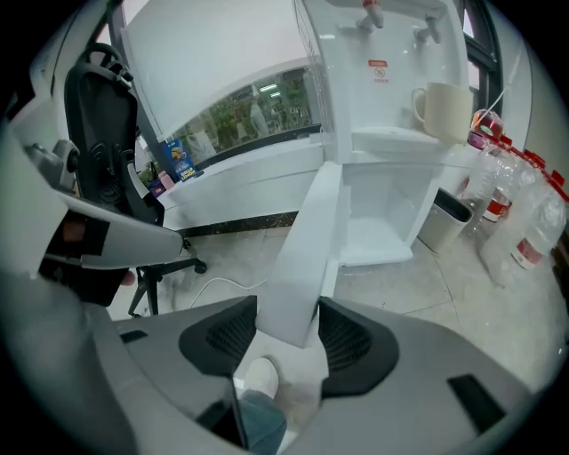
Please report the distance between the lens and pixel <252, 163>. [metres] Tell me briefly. Somewhere near 0.518 m.
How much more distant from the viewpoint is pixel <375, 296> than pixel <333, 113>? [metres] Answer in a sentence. It's 0.220 m farther away.
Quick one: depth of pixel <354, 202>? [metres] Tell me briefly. Looks like 0.501 m.
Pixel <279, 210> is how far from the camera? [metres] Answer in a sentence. That's 0.674 m.
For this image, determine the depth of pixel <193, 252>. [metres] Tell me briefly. 0.832 m.
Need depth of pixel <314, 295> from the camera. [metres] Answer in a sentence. Its depth is about 0.089 m.
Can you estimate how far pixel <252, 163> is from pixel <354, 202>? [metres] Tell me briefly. About 0.447 m.
